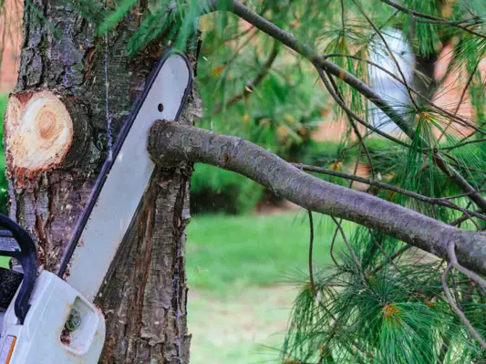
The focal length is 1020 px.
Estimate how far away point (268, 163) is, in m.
1.10
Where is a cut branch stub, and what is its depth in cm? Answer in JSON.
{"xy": [36, 131], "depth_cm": 119.5}
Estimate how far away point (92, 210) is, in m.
1.16
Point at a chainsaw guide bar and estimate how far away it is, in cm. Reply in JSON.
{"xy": [124, 179], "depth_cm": 118.5}
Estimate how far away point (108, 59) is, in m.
1.22
